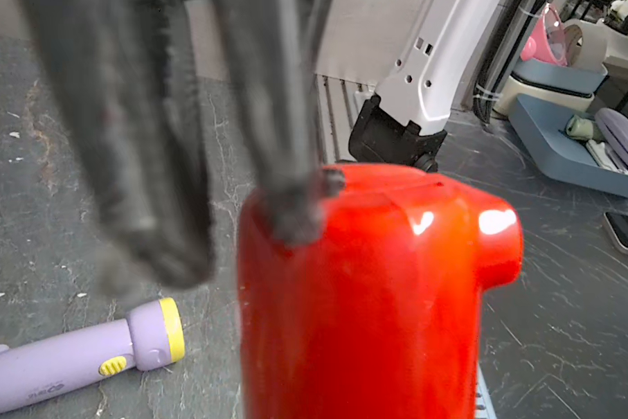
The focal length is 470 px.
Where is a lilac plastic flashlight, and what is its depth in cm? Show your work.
Pixel: (68, 361)
Edge pixels: (72, 331), (88, 384)
Apparent size = √((88 − 72)² + (384 − 331)²) = 55 px
True size ≈ 3.6 cm
Depth = focal length × true size / apparent size = 470 × 3.6 / 55 = 30.8 cm
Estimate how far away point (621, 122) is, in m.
0.813
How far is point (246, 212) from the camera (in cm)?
6.2
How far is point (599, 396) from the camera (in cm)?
45.9
